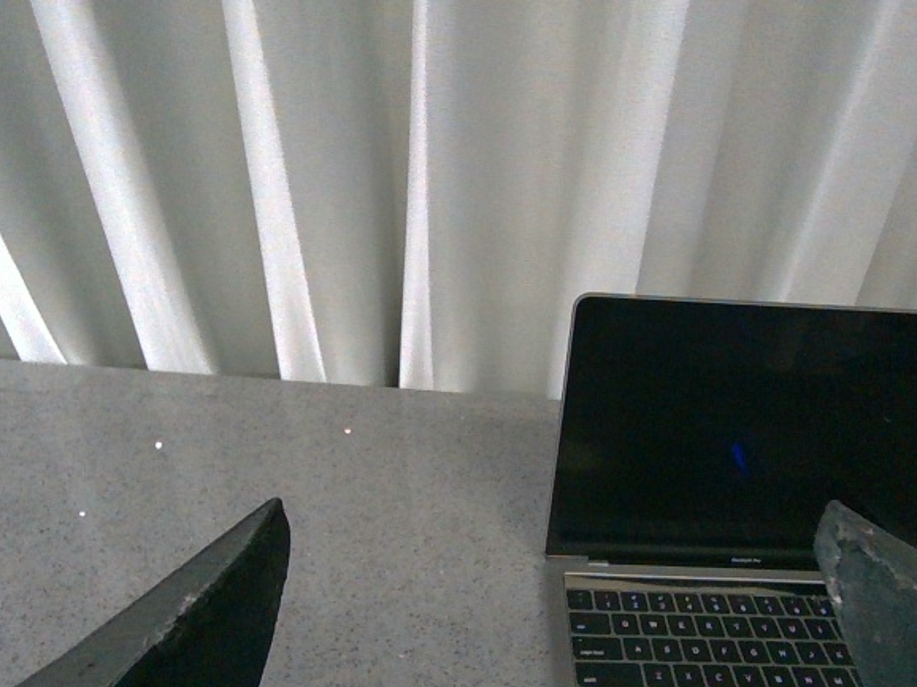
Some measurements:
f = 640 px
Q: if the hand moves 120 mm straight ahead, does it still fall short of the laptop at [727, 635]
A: Yes
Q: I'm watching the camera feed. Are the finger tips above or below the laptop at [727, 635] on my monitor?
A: Above
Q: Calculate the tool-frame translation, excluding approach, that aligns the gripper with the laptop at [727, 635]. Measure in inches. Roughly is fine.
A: Right: 6 in, down: 11 in
